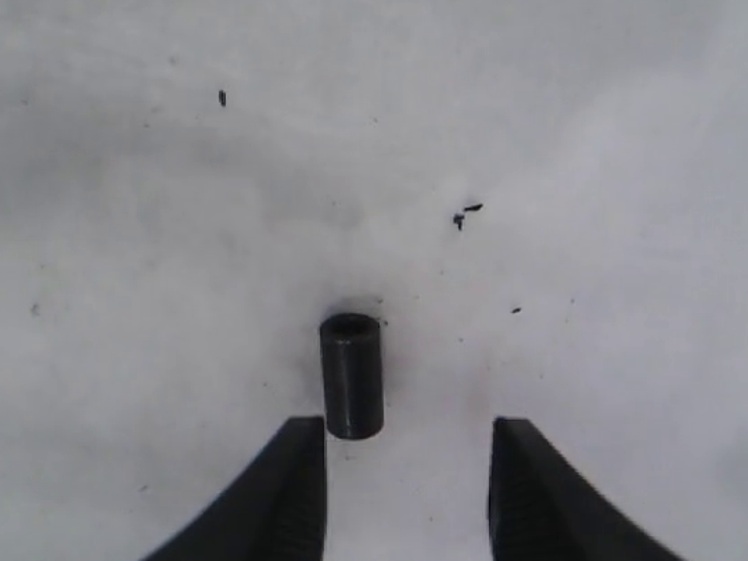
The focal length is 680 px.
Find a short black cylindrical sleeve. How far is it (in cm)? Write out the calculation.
Position in the image: (351, 376)
Edge pixels: (349, 312), (354, 439)
Span in the image = sqrt((354 - 349)^2 + (439 - 312)^2) = 127 px
Physical span ≈ 3.7 cm
Depth = focal length * physical span / span in the image = 680 * 3.7 / 127 = 19.8 cm
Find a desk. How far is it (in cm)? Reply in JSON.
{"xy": [653, 147], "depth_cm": 22.1}
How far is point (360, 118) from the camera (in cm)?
18.3
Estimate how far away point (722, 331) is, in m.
0.262
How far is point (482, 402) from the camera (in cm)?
23.3
